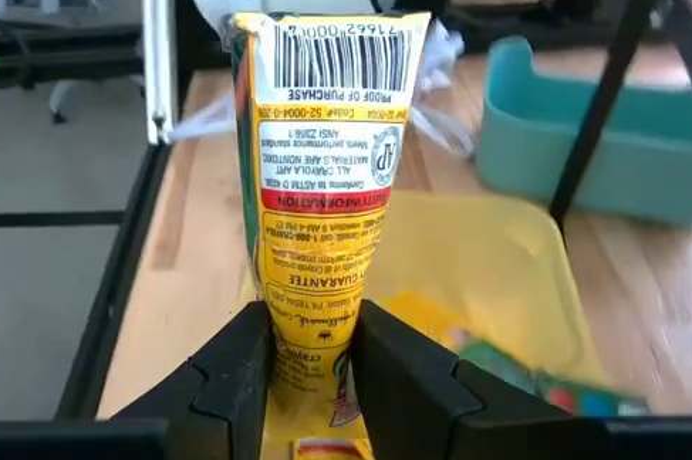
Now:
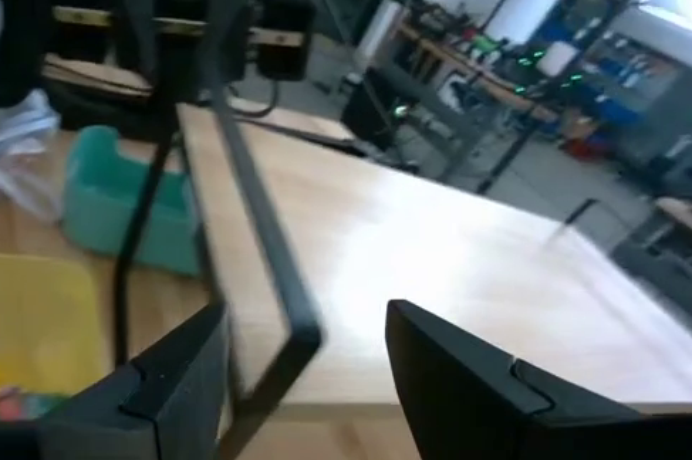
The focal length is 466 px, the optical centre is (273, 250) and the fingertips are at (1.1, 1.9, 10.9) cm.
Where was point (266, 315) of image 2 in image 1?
out of view
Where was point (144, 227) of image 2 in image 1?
[592, 156]
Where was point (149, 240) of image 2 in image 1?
[595, 174]
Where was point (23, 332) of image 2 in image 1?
[458, 284]
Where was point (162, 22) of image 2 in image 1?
out of view
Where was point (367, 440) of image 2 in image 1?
out of view
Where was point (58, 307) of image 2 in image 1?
[503, 258]
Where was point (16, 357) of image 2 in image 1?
[451, 310]
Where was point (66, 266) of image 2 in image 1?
[518, 207]
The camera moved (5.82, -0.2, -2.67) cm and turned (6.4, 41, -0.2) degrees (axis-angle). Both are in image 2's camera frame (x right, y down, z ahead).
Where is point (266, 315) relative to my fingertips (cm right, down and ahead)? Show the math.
In image 1: out of view, so can't triangulate
Depth ≈ 15.6 cm
Right of the camera = (x - centre x) * depth / focal length = (266 - 273) * 15.6 / 466 = -0.2 cm
Down from the camera = (y - centre y) * depth / focal length = (315 - 250) * 15.6 / 466 = 2.2 cm
From the fingertips = (right, down, depth) - fingertips = (-0.2, 2.2, 15.6) - (1.1, 1.9, 10.9) = (-1.3, 0.3, 4.7) cm
Would closing now pinch that exact spot? no
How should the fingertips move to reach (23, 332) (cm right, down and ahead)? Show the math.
In image 1: (458, 284)
Lens distortion: small
Corrected for the turn = (458, 284) rotated by (-6.4, -41, 0.2) degrees = (109, 338)
Shift in x = 109 - 23 = 86 px
Pixels from centre = 109 - 273 = -164 px
Depth = (focal length * move right - pixels from centre * move ahead) / shift = (466 * 5.82 - (-164) * (-2.67)) / 86 = (2712.12 - 437.88) / 86 = 2274.24 / 86 = 26.4 cm
Right of the camera = (x - centre x) * depth / focal length = (23 - 273) * 26.4 / 466 = -14.2 cm
Down from the camera = (y - centre y) * depth / focal length = (332 - 250) * 26.4 / 466 = 4.6 cm
From the fingertips = (right, down, depth) - fingertips = (-14.2, 4.6, 26.4) - (1.1, 1.9, 10.9) = (-15.3, 2.7, 15.5) cm
Would closing now pinch that exact spot? no
